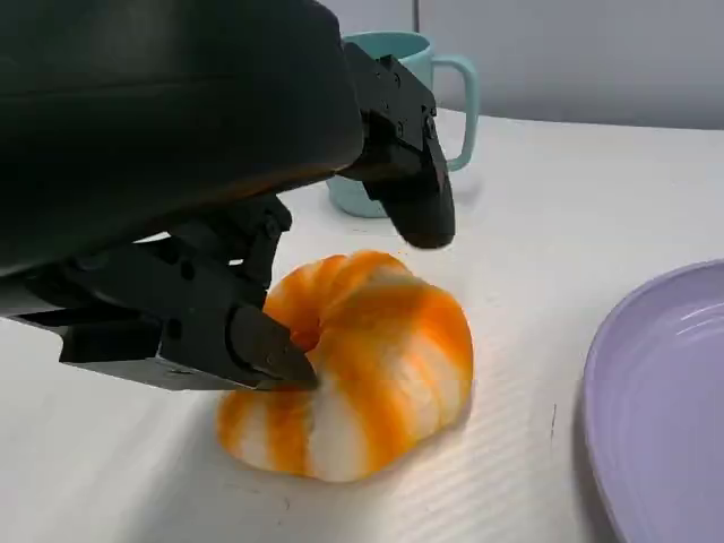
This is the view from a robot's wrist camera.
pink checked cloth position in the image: Not in the image
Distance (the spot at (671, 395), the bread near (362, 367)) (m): 0.126
